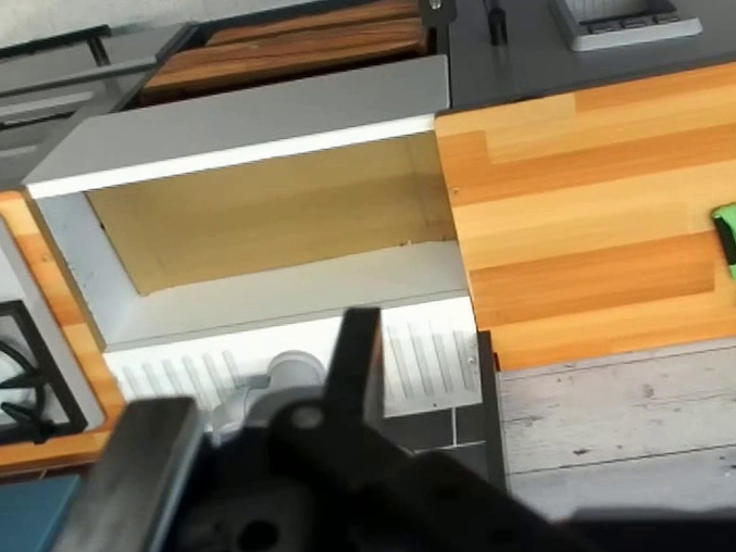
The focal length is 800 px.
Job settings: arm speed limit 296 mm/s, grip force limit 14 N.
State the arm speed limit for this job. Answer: 296 mm/s
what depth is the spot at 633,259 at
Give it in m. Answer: Around 0.612m.
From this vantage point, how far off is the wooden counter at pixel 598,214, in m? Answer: Around 0.594m.
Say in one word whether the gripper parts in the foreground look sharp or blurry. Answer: Blurry
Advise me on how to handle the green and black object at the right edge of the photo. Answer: Move the camera to bring it fully into view before gripping it, since it is cut off by the edge of the frame.
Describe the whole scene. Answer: This is a tilted view of a kitchen area with striped wooden surfaces on both sides of an open white box-like compartment with a tan panel inside. Part of a stovetop shows at the left edge, and a green and black object is at the right edge. Dark, blurry gripper parts cover much of the bottom of the view.
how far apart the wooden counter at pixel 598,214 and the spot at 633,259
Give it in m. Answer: Around 0.051m.
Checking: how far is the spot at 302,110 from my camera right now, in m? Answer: Around 0.660m.
